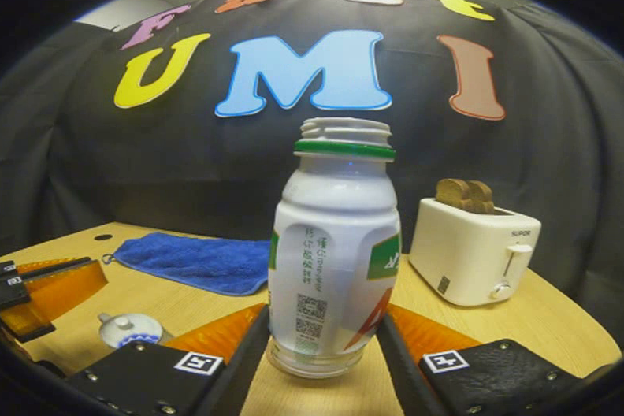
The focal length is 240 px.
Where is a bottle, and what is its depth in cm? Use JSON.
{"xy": [334, 241], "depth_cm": 8.7}
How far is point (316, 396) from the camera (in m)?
0.14
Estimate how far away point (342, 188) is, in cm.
8.7
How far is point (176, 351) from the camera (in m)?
0.07
